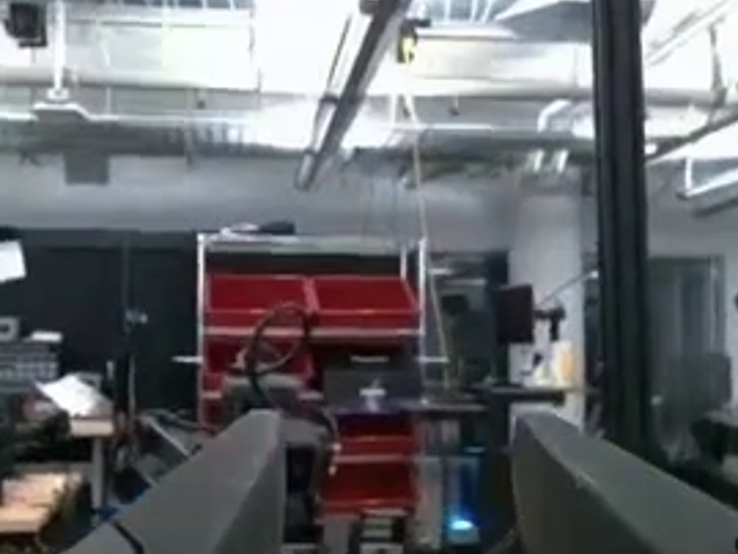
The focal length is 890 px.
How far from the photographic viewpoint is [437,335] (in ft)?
15.60

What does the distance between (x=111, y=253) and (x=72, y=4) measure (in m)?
1.30

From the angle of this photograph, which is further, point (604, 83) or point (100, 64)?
point (100, 64)

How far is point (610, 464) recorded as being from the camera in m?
0.09

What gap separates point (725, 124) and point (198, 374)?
3.13m

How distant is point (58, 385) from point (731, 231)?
12.220 feet

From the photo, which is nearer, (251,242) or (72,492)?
(72,492)

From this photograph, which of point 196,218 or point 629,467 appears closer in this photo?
point 629,467

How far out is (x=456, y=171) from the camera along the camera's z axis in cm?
507.4

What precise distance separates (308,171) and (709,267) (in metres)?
2.26

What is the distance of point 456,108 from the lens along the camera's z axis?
4954 millimetres

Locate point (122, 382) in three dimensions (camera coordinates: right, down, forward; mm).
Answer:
(-1311, 561, 4622)

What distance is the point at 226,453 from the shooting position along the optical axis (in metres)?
0.09

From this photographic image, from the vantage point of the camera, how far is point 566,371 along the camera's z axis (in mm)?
4633

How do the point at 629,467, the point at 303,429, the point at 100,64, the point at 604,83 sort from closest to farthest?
the point at 629,467 < the point at 303,429 < the point at 604,83 < the point at 100,64

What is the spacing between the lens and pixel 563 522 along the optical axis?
0.292 ft

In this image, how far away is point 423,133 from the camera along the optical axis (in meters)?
4.94

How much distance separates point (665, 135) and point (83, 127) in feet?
10.37

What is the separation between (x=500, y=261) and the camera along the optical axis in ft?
16.28

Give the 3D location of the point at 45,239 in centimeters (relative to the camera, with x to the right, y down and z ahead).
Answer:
(-173.9, -19.6, 467.8)

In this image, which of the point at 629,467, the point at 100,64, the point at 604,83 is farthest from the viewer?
the point at 100,64

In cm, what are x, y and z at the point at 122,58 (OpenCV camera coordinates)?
(-126.4, -110.8, 449.4)

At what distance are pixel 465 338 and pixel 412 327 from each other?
28.3 centimetres
